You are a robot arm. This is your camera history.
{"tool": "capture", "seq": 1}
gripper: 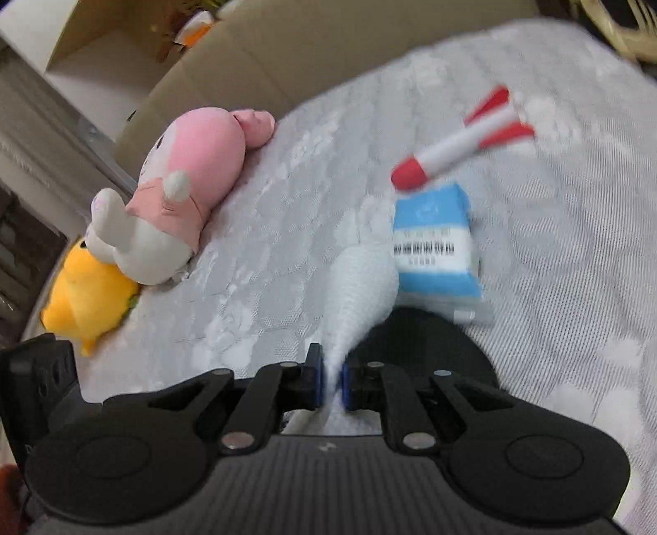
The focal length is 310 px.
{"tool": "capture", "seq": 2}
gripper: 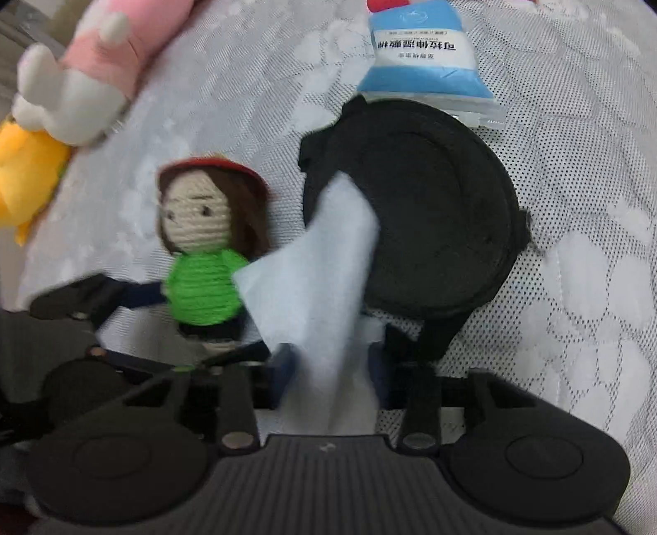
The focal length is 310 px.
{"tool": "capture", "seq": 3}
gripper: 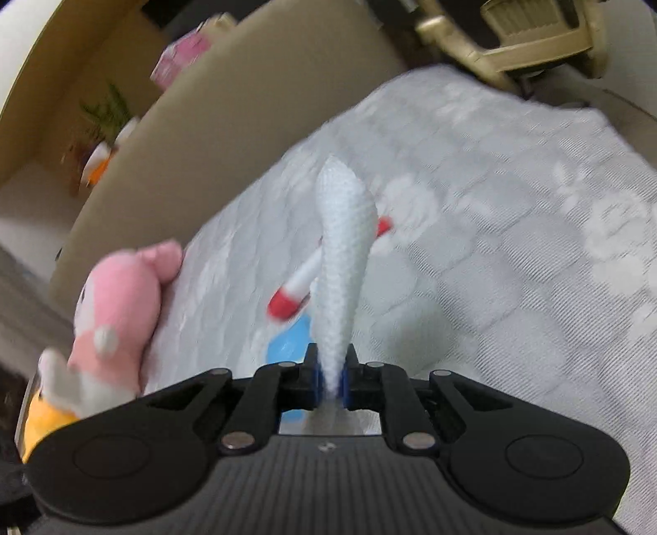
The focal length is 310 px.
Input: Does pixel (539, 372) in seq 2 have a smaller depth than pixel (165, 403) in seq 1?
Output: no
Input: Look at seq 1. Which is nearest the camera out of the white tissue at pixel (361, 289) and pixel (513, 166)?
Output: white tissue at pixel (361, 289)
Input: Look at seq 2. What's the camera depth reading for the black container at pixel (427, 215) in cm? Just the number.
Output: 13.9
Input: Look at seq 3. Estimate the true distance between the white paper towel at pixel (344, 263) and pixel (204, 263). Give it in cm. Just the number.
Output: 60.3
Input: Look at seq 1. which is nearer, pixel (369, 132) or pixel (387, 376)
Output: pixel (387, 376)
